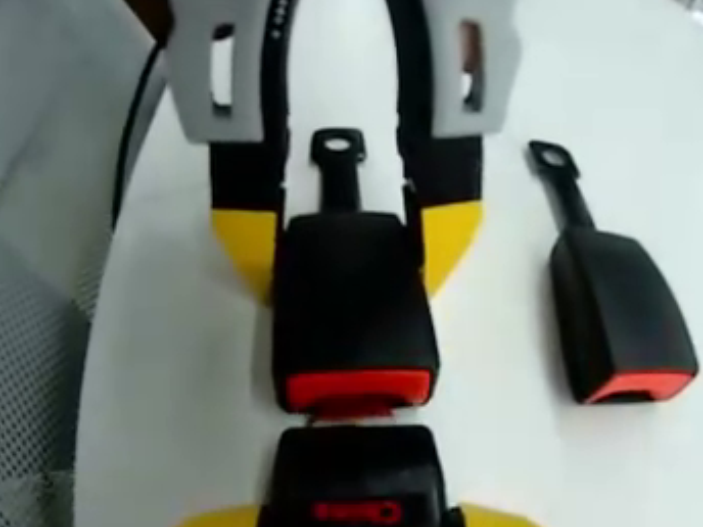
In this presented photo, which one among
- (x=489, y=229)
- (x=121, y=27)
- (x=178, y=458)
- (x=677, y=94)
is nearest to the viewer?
(x=178, y=458)

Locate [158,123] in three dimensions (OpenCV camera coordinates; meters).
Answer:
(-0.120, -0.092, 0.245)

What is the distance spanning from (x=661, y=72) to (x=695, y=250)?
0.311m

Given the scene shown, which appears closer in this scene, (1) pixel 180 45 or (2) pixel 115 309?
(1) pixel 180 45

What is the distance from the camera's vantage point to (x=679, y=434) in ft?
0.435

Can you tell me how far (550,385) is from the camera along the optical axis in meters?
0.147

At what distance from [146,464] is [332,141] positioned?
6.91 inches

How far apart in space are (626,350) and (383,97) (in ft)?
0.670

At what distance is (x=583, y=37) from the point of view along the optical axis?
383mm

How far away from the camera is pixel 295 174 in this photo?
0.694ft

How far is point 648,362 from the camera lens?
0.120 meters

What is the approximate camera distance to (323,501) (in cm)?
10.1

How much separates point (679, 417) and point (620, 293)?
0.219ft

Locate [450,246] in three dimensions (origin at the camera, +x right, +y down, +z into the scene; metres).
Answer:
(0.033, -0.006, 0.143)

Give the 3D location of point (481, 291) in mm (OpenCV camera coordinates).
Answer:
(53, 11, 172)

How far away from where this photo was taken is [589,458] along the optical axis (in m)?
0.129

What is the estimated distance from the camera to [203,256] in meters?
0.180

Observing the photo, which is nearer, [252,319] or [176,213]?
[252,319]

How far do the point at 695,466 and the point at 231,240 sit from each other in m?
0.205

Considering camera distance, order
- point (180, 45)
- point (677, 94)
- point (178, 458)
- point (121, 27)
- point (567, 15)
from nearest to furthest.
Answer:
point (180, 45), point (178, 458), point (121, 27), point (677, 94), point (567, 15)

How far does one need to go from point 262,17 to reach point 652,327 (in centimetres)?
16.0

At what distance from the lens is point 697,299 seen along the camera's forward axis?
0.175 meters

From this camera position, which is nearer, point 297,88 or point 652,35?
point 297,88
